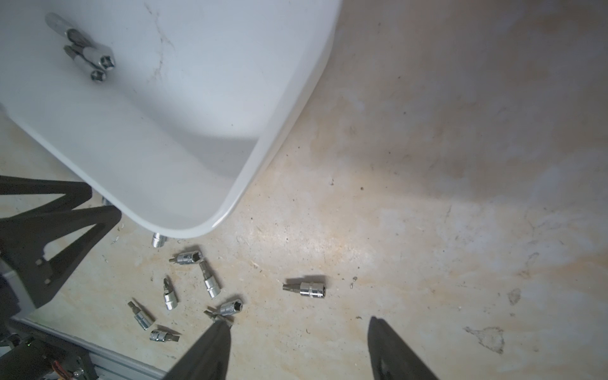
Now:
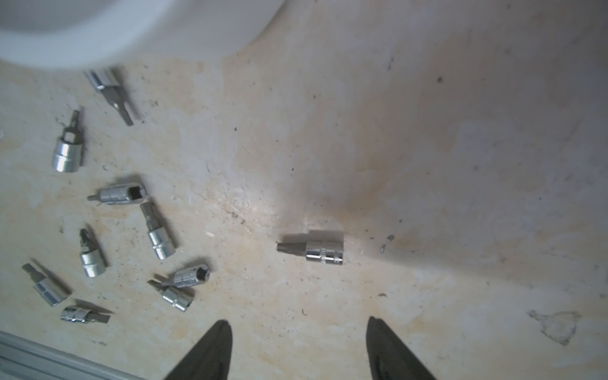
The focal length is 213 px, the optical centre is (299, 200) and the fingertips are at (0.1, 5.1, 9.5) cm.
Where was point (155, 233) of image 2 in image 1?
[209, 280]
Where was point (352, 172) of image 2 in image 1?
[323, 239]
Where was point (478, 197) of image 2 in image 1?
[404, 251]
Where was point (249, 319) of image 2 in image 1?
[271, 337]
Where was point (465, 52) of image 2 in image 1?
[372, 174]
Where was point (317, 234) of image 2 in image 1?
[308, 277]
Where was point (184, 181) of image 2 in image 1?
[224, 248]
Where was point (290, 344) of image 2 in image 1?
[302, 356]
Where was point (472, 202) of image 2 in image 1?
[401, 254]
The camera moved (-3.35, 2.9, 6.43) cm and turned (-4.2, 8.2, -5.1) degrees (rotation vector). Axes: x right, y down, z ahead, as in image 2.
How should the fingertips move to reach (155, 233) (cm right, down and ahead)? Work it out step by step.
Match in image 1: (209, 280)
Lens distortion: small, but non-square pixels can throw off triangulation
Depth ≈ 13.0 cm
Right of the camera ≈ -8.8 cm
Down from the camera ≈ 1.8 cm
Offset = (right, down, depth) − fingertips = (-8.8, 1.8, 13.0) − (0.1, 5.1, 9.5) = (-8.9, -3.3, 3.5) cm
Is that point where the fingertips would close? no
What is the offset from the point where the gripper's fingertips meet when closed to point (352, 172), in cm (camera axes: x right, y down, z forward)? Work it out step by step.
Match in image 1: (323, 239)
Lens distortion: small
Corrected for the turn = (323, 239) rotated by (4.2, -8.2, 5.1) degrees = (290, 223)
Disparity in x = 290 − 352 = -62 px
Pixels from centre = 290 − 299 = -9 px
Depth = (focal length × move right − pixels from centre × move ahead) / disparity = (213 × (-3.35) − (-9) × 6.43) / (-62) = (-713.55 − (-57.87)) / (-62) = -655.68 / (-62) = 10.6 cm
Right of the camera = (x − centre x) × depth / focal length = (352 − 299) × 10.6 / 213 = 2.6 cm
Down from the camera = (y − centre y) × depth / focal length = (172 − 200) × 10.6 / 213 = -1.4 cm
Offset = (right, down, depth) − fingertips = (2.6, -1.4, 10.6) − (0.1, 5.1, 9.5) = (2.5, -6.5, 1.1) cm
Is that point where the fingertips would close? no
